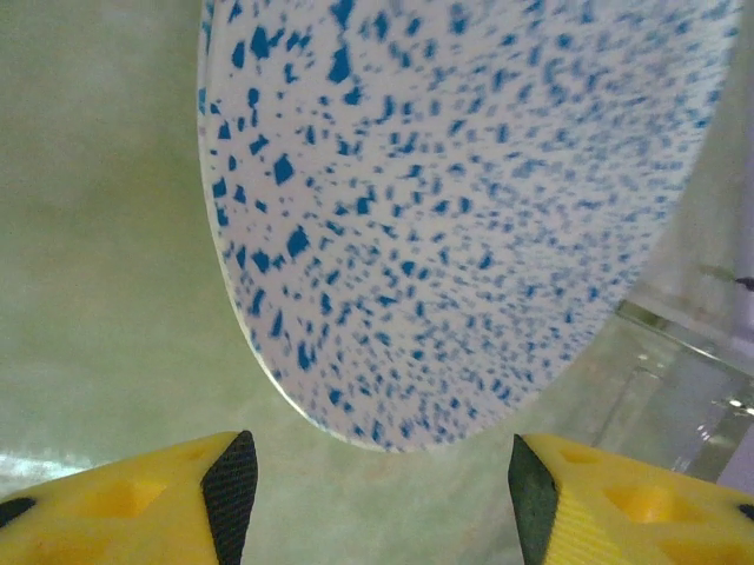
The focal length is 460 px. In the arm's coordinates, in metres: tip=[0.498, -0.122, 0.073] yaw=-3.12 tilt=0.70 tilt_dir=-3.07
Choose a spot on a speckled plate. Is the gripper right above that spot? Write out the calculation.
Speckled plate: pixel (443, 181)
Going straight down, the gripper lands at: (285, 340)
Offset right in the picture ≈ 0.063 m
Offset up in the picture ≈ 0.031 m
Picture right, in the arm's axes = (cos(yaw), sin(yaw)) = (cos(-3.12), sin(-3.12)) = (-1.000, -0.022)
Picture up, in the arm's axes = (-sin(yaw), cos(yaw)) = (0.022, -1.000)
Move = offset right × picture right + offset up × picture up = 0.063 × (-1.000, -0.022) + 0.031 × (0.022, -1.000) = (-0.062, -0.032) m
Target = tip + move = (0.498, -0.122) + (-0.062, -0.032) = (0.436, -0.154) m
Length of the move = √((-0.062)² + (-0.032)²) = 0.070 m
Lined up (within 0.02 m)? 0.070 ≥ 0.02, so no
